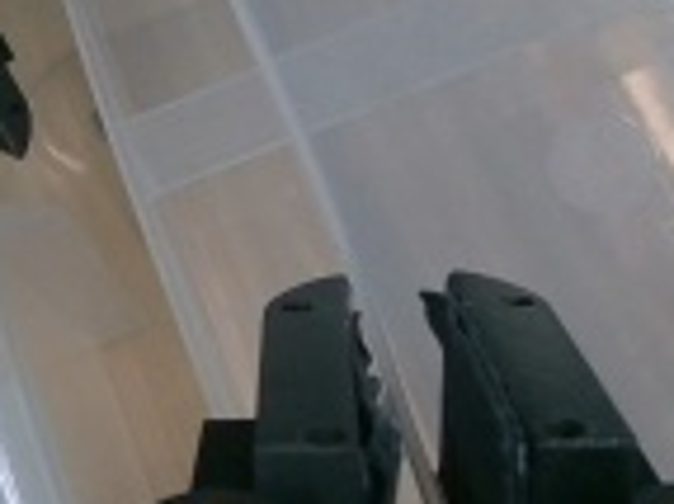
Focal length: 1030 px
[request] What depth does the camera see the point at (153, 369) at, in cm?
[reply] Close to 28.6 centimetres.
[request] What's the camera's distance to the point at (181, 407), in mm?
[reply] Maybe 283 millimetres.
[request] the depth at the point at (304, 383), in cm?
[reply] Depth: 8.6 centimetres.
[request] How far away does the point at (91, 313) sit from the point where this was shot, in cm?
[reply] 29.1 centimetres.
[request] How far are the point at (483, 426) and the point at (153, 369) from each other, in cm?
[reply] Around 21.2 centimetres.
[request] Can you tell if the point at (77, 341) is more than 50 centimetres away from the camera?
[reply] No.
